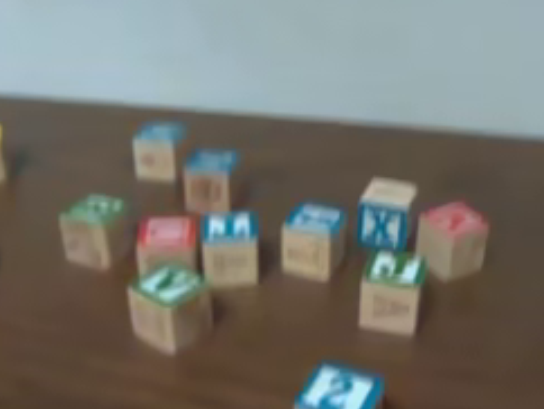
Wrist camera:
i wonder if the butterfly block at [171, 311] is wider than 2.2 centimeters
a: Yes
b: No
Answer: a: Yes
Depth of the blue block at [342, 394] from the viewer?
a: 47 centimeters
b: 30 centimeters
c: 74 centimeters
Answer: b: 30 centimeters
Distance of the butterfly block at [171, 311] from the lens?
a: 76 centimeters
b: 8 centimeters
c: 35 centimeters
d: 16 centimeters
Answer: c: 35 centimeters
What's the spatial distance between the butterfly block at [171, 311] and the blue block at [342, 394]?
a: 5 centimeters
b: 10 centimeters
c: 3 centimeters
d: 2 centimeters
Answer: b: 10 centimeters
